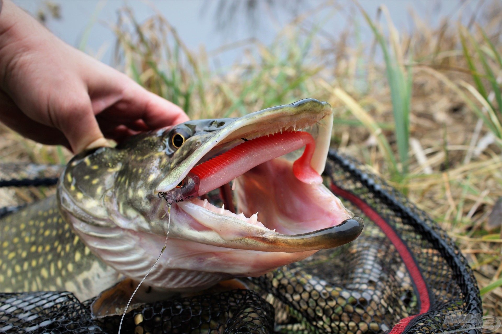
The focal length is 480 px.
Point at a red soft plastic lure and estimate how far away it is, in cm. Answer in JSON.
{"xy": [245, 162], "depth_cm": 31.8}
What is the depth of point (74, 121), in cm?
45.0
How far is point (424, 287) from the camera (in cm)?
40.1
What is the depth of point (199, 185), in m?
0.316
